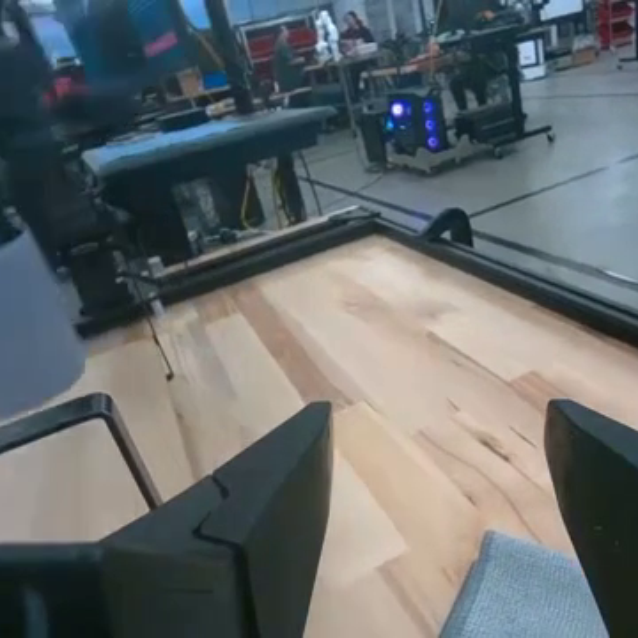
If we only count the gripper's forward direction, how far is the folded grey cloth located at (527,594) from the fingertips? 9.5 centimetres
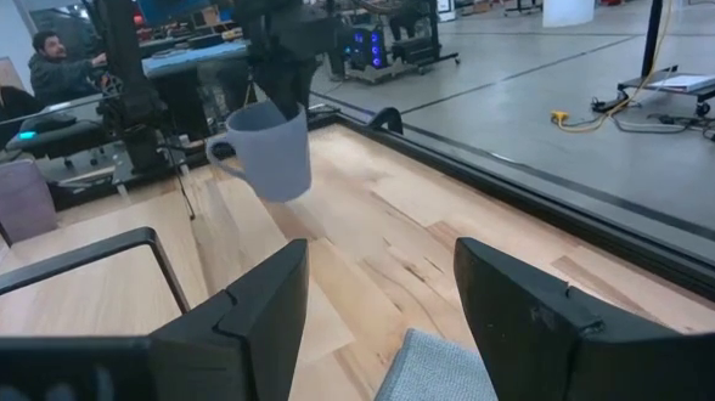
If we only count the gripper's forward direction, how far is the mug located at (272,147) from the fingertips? 31.9 centimetres
